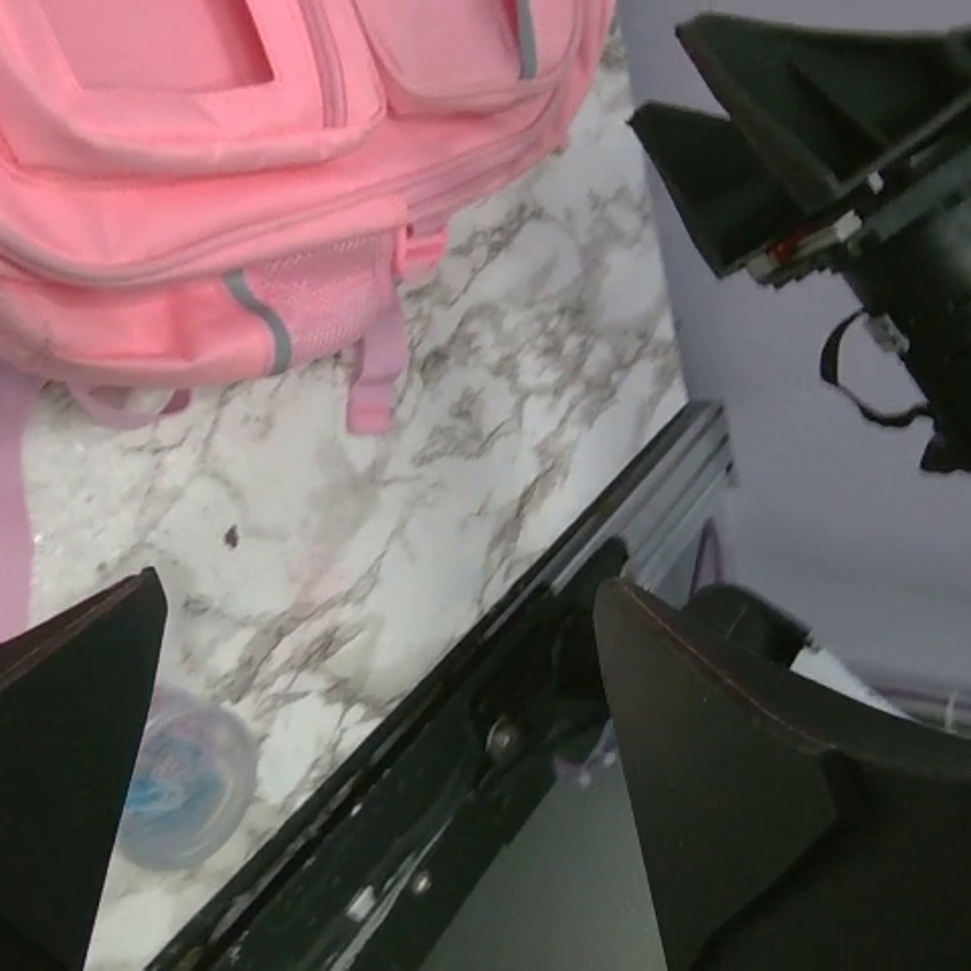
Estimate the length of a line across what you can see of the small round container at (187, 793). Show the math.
True span ~ 5.8 cm
Edge pixels: (170, 871), (213, 705)
Span in the image = sqrt((213 - 170)**2 + (871 - 705)**2) = 171 px
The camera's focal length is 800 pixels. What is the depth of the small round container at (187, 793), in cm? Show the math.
Depth = focal length * true span / span in the image = 800 * 5.8 / 171 = 27.1 cm
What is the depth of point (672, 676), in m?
0.106
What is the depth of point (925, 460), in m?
0.354
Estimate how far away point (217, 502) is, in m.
0.345
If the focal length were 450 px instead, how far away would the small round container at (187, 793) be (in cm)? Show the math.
Depth = focal length * true span / span in the image = 450 * 5.8 / 171 = 15.3 cm
